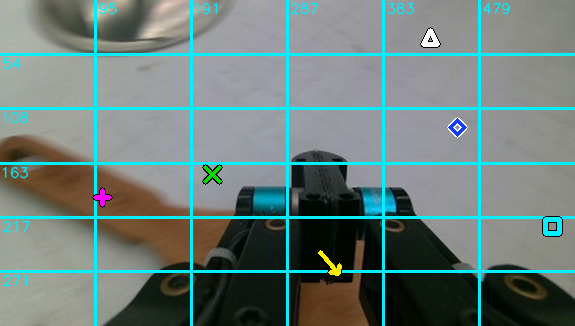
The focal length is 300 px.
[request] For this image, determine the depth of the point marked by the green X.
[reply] The depth is 0.154m.
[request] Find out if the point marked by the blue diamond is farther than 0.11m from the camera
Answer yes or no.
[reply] Yes
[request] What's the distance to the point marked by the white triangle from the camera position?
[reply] Roughly 0.217m from the viewpoint.
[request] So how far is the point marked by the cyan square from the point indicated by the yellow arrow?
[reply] ~0.136m
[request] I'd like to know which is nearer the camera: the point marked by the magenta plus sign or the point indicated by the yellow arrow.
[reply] The point indicated by the yellow arrow is closer.
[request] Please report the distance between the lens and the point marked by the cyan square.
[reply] Its depth is about 0.144m.
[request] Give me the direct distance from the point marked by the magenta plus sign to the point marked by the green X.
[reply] approx 0.053m
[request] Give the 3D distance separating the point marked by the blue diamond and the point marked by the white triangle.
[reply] My estimate is 0.084m.
